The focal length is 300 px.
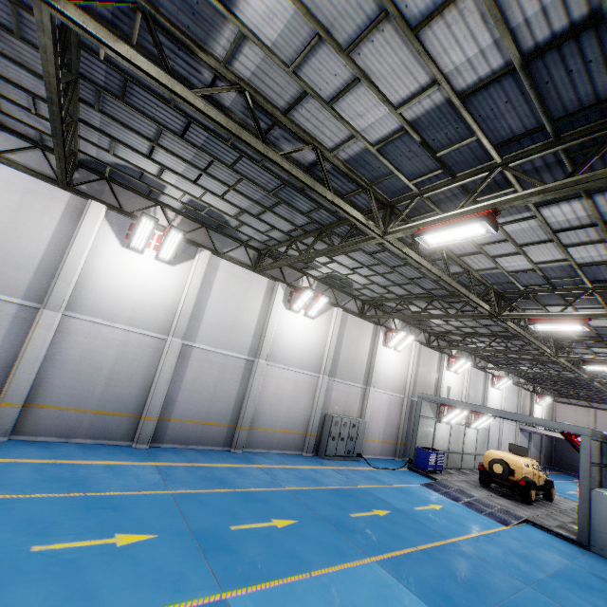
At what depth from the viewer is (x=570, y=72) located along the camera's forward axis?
180 inches

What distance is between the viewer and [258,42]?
16.9 feet

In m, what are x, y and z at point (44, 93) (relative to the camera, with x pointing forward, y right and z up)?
(7.70, -6.58, 5.33)

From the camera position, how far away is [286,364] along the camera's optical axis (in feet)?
50.3

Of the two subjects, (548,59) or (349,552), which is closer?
(548,59)

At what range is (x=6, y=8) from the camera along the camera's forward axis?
5.70 meters

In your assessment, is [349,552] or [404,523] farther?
[404,523]

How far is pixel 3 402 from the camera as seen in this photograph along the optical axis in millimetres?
9047

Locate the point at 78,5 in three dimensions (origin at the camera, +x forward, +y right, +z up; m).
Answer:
(4.48, -3.33, 4.41)

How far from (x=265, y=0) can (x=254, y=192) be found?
5.43 metres

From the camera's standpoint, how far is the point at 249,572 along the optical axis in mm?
5992

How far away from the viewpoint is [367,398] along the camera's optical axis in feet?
60.5

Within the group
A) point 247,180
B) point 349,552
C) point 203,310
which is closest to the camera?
point 349,552

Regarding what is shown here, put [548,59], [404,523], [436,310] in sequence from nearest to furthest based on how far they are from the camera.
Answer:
1. [548,59]
2. [404,523]
3. [436,310]

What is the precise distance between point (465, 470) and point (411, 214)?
65.6ft

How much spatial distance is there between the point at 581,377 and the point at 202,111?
1054 inches

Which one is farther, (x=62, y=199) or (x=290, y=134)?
(x=62, y=199)

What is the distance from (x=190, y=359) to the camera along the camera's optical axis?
41.1ft

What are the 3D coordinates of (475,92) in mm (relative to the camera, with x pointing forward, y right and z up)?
(5105, 2896, 3550)

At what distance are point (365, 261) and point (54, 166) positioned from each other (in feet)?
38.6

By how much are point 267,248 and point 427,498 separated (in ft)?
43.6

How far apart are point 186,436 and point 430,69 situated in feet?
44.7

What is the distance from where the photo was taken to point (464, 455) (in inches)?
851
